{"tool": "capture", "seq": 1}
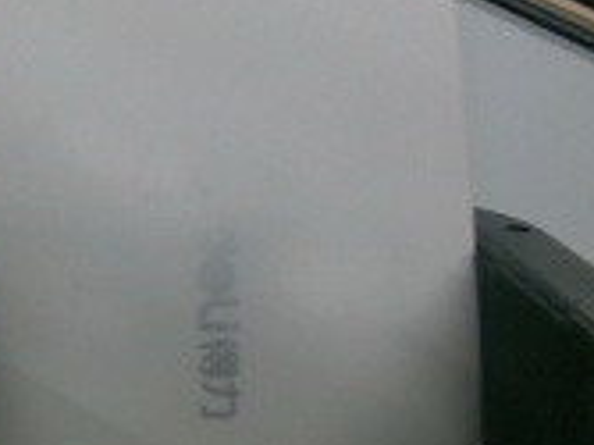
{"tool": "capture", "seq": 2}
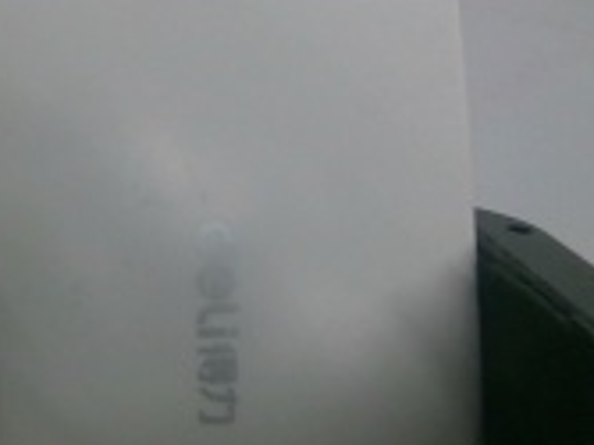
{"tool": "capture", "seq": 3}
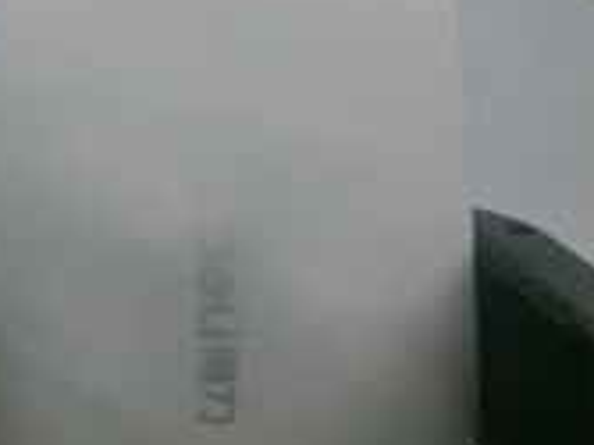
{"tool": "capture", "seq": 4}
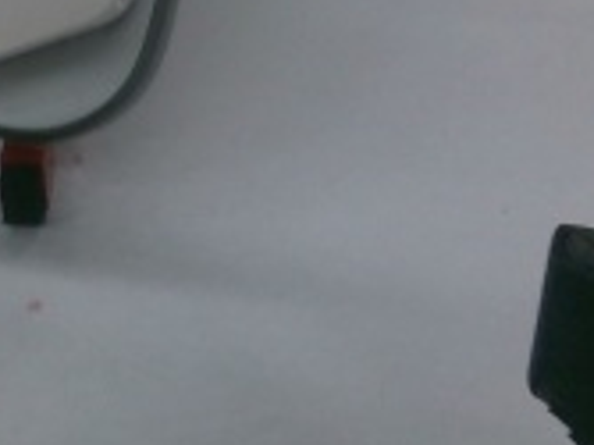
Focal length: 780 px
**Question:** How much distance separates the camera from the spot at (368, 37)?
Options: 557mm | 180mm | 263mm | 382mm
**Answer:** 263mm

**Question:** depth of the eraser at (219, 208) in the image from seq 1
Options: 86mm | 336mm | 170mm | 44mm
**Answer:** 86mm

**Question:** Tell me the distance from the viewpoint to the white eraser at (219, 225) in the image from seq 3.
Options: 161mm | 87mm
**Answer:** 87mm

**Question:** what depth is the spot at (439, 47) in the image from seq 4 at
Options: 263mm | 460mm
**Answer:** 263mm

